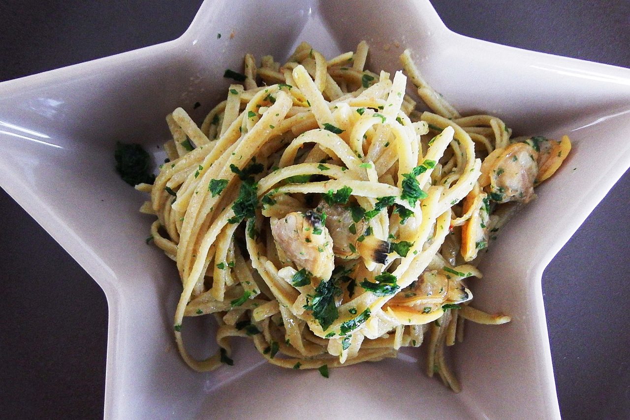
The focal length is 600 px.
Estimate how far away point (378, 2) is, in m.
0.24
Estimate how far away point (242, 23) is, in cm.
24.2
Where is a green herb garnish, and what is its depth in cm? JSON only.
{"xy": [133, 164], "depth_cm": 25.3}
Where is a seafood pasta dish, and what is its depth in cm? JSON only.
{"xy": [337, 211], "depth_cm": 21.1}
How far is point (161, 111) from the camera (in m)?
0.25
